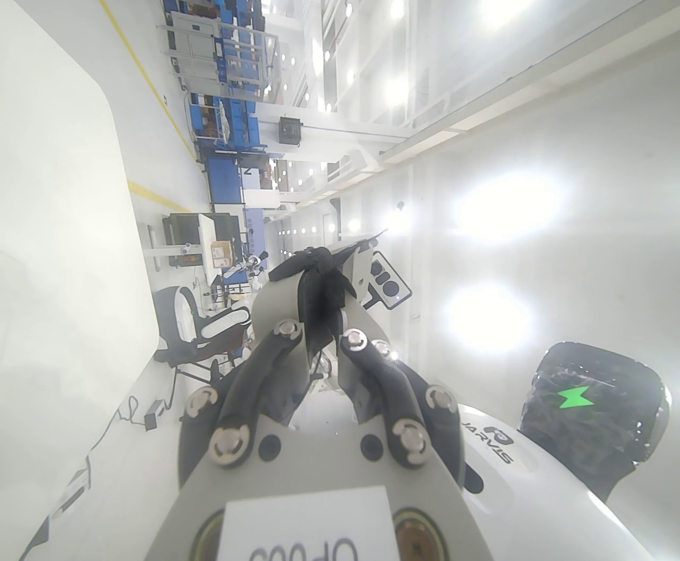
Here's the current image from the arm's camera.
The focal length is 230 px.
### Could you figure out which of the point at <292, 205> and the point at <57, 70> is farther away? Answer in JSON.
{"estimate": "point at <292, 205>"}

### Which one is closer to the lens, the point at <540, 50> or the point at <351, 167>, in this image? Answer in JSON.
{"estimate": "point at <540, 50>"}

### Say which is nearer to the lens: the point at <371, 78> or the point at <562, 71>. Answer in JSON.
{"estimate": "point at <562, 71>"}

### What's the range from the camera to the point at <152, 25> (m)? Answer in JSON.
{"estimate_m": 3.25}

